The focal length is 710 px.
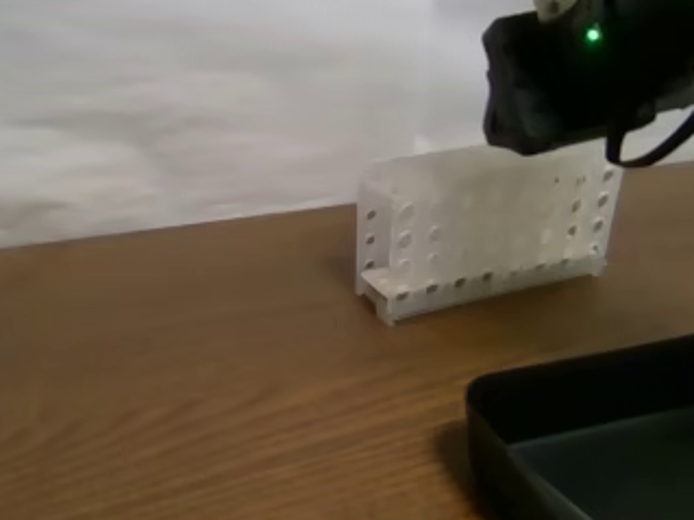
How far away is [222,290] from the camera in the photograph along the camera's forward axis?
20.78 inches

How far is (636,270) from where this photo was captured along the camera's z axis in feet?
1.843

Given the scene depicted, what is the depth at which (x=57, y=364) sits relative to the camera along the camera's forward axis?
17.17 inches

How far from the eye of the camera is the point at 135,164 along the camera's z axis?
595 mm

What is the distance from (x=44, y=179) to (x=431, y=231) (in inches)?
12.98

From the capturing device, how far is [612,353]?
384mm

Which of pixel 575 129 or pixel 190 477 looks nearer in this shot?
pixel 190 477

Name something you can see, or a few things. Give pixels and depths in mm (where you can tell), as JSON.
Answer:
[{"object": "rack", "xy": [488, 238], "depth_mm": 502}, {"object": "tray", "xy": [542, 460]}]

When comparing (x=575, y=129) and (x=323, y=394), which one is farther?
(x=323, y=394)

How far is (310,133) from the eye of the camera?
0.632 m

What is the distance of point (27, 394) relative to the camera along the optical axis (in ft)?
1.334

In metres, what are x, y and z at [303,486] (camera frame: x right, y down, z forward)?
(-0.022, 0.113, 0.347)

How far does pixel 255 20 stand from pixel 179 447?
1.179ft

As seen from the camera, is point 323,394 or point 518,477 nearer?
point 518,477

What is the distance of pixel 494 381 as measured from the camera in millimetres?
358

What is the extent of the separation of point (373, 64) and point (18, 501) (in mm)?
451

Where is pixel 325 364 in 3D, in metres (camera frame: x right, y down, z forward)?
(-0.014, 0.066, 0.444)

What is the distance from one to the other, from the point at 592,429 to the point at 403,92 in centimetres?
35.6
